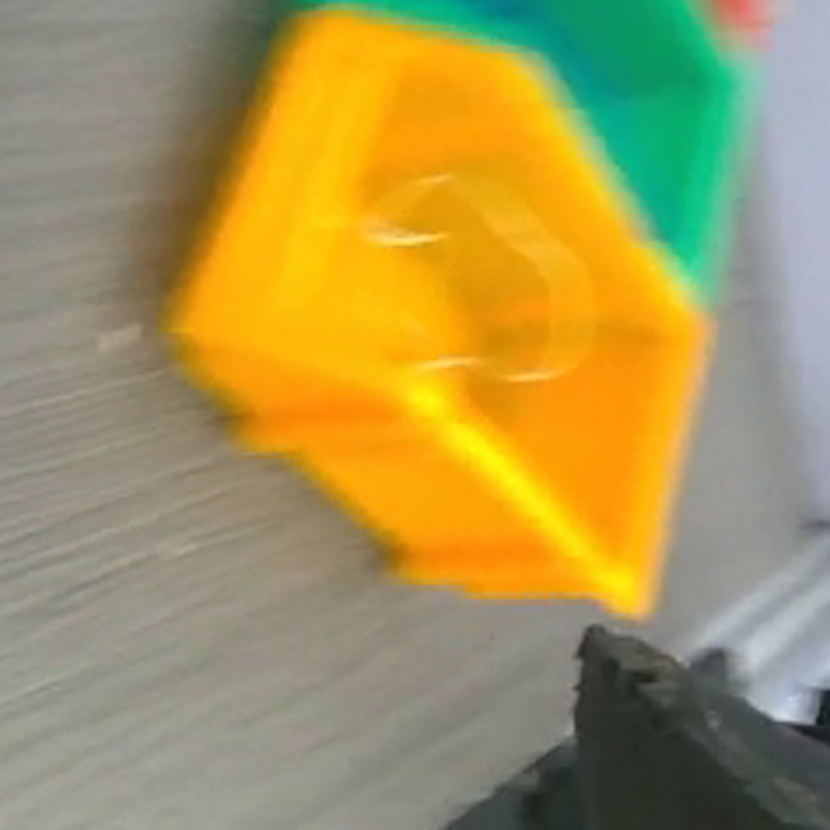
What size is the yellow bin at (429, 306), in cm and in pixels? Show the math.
Physical span ≈ 16.6 cm
Edge pixels: (389, 552), (508, 51)
Span in pixels = √((508 - 389)² + (552 - 51)²) = 515 px
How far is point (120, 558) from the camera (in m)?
0.380
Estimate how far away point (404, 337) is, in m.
0.484
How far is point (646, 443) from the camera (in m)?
0.465
